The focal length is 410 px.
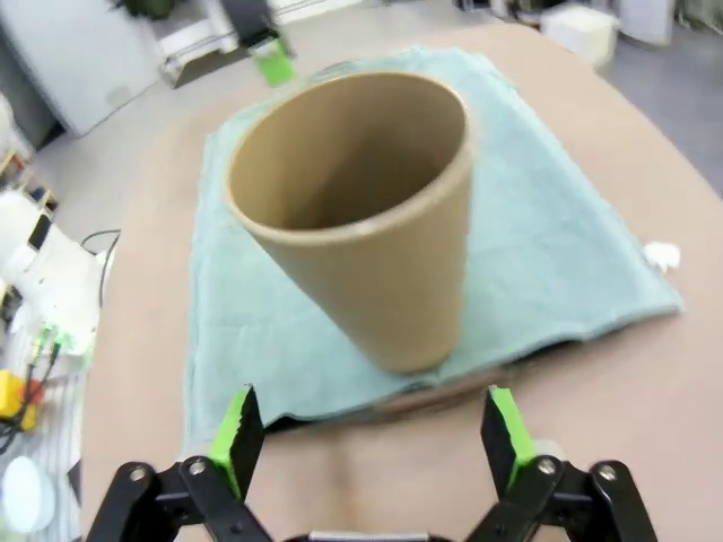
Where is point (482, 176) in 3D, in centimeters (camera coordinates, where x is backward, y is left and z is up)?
(-31.9, -9.5, 8.6)

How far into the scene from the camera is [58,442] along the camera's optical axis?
454mm

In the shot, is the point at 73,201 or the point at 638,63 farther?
the point at 73,201

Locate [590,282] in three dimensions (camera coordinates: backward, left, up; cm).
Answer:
(-23.3, -14.1, -0.1)

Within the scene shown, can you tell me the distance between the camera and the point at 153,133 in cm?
255.5

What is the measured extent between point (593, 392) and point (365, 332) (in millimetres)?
147

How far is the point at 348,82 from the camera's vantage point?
151 mm

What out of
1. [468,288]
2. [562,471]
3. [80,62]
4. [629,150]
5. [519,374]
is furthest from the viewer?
[80,62]

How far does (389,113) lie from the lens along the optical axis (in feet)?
0.528

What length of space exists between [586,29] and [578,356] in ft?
7.002

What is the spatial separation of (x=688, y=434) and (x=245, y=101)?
61.6 cm

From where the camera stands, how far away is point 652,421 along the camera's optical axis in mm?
191

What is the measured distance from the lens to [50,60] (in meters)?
2.456

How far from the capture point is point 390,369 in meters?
0.237

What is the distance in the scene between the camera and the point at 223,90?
2.628m

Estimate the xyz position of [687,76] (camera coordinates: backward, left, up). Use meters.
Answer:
(-1.698, -1.938, 1.240)

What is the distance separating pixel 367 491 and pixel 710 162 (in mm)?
2030

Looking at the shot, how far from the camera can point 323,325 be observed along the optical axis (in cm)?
27.8

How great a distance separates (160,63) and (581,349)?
404.0cm

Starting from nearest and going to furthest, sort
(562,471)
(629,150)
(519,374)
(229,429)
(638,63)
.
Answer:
(562,471)
(229,429)
(519,374)
(629,150)
(638,63)

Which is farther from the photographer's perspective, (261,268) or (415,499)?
(261,268)

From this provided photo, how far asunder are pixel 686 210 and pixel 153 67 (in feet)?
13.388
